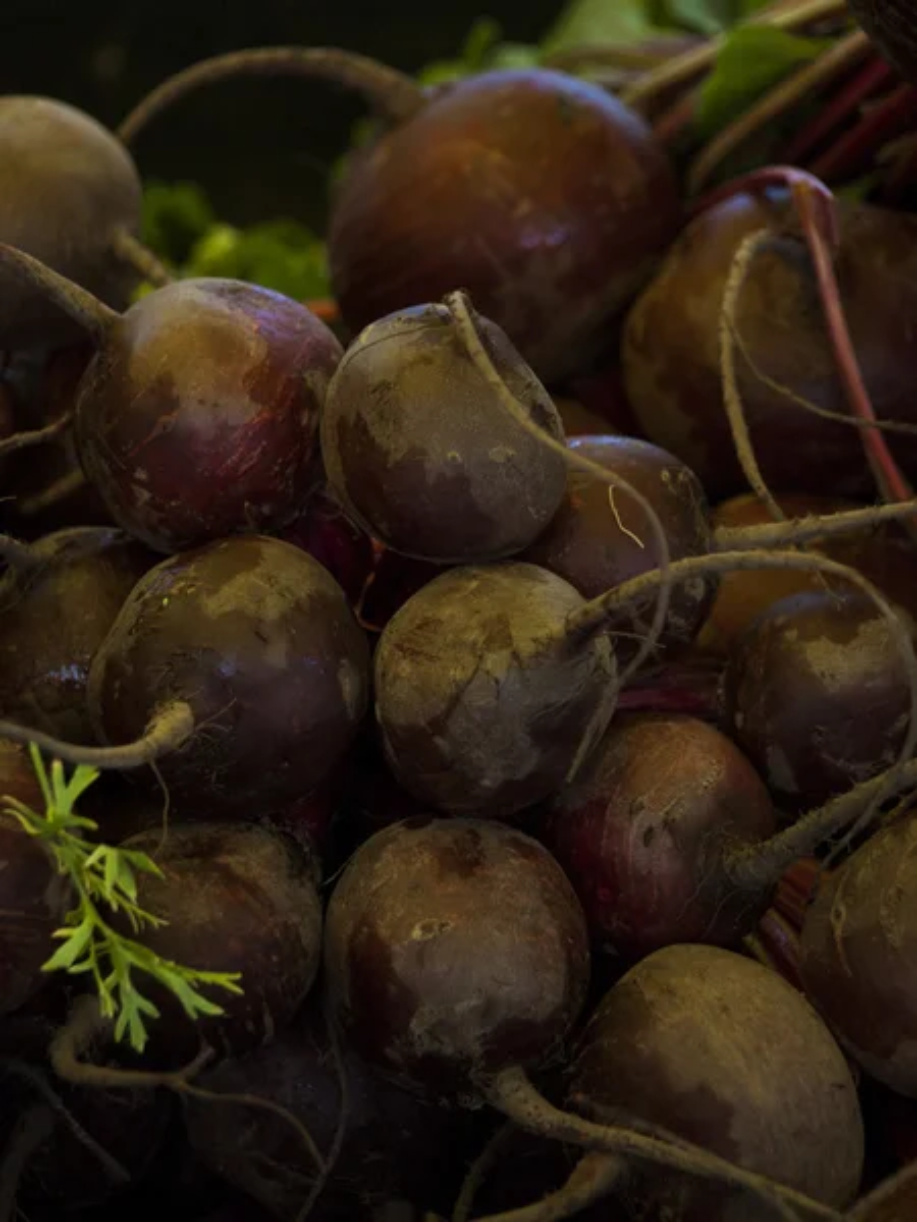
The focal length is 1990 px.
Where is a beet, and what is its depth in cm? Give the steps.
Position in the image: (314, 1100)
Edge pixels: (192, 1098), (461, 1163)
Span in pixels = sqrt((461 - 192)^2 + (1163 - 1098)^2) = 277 px
Actual span: about 6.3 cm
Depth = focal length * actual span / span in pixels = 1990 * 6.3 / 277 = 45.3 cm
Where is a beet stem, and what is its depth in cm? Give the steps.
Position in the image: (571, 459)
Edge pixels: (453, 296), (665, 618)
Span in pixels = sqrt((665 - 453)^2 + (618 - 296)^2) = 386 px
Actual span: about 8.3 cm
Depth = focal length * actual span / span in pixels = 1990 * 8.3 / 386 = 42.8 cm
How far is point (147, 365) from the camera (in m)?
0.458
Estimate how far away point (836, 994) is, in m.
0.444
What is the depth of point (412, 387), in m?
0.435
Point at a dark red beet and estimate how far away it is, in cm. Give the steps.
Position in the image: (508, 212)
Edge pixels: (333, 229), (675, 196)
Span in pixels = sqrt((675 - 333)^2 + (229 - 196)^2) = 344 px
Actual span: about 10.3 cm
Depth = focal length * actual span / span in pixels = 1990 * 10.3 / 344 = 59.6 cm
